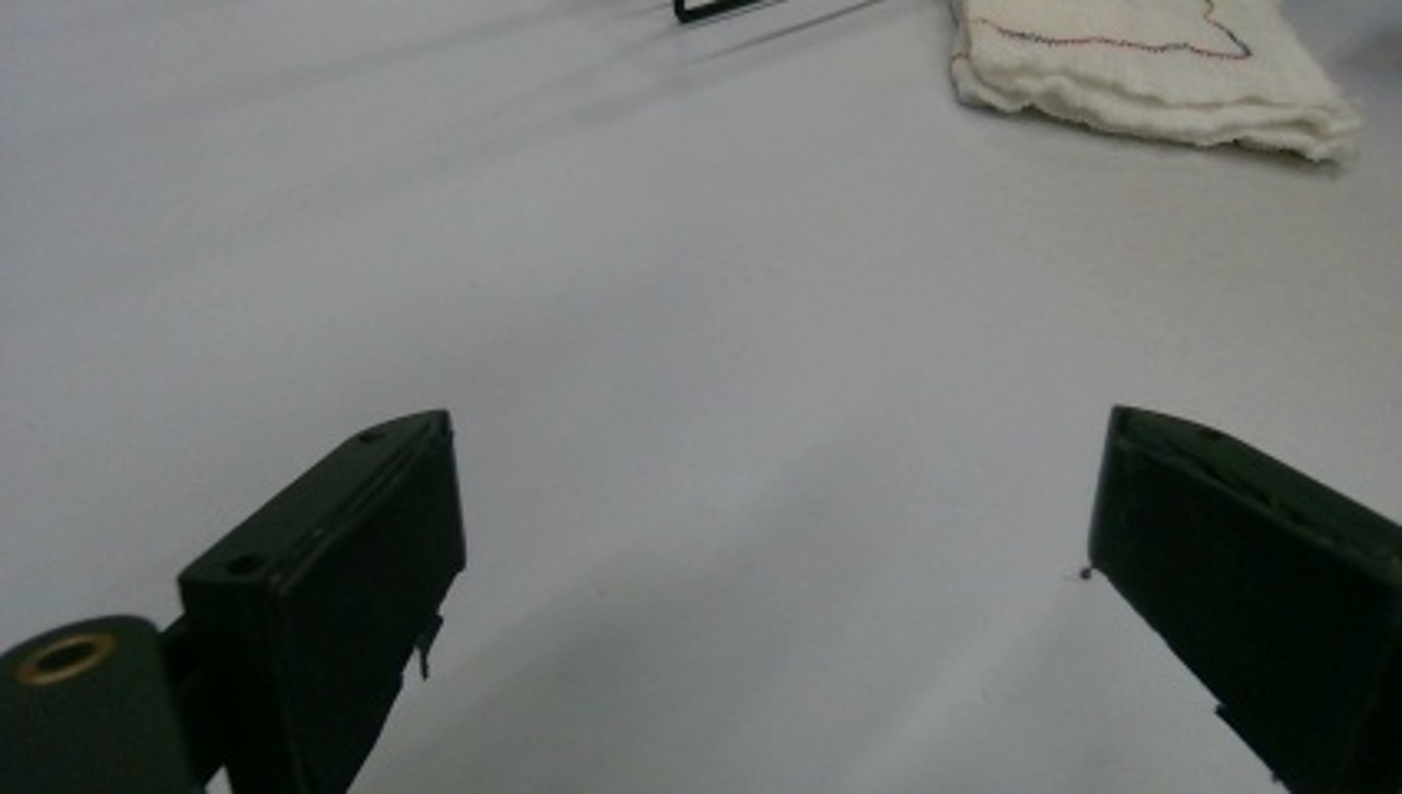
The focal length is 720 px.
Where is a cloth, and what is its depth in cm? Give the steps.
Location: (1142, 64)
Edge pixels: (952, 38), (1336, 86)
Span in the image = sqrt((1336 - 952)^2 + (86 - 38)^2) = 387 px
True span: about 13.7 cm
Distance from the camera = focal length * true span / span in the image = 720 * 13.7 / 387 = 25.5 cm
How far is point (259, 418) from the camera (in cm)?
14.9
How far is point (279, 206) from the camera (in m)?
0.188
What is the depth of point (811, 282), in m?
0.190
